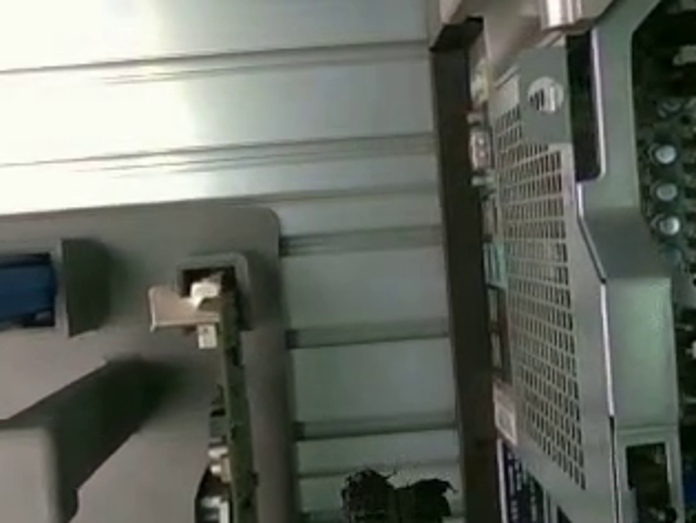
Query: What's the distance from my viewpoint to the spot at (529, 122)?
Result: 21.7 cm
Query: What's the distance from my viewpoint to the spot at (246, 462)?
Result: 31.0 cm
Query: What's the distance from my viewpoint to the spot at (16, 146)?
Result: 36.6 cm
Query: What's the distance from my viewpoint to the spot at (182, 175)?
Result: 36.8 cm
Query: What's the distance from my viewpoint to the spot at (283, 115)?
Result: 36.7 cm
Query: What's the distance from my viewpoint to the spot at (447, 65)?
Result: 35.1 cm
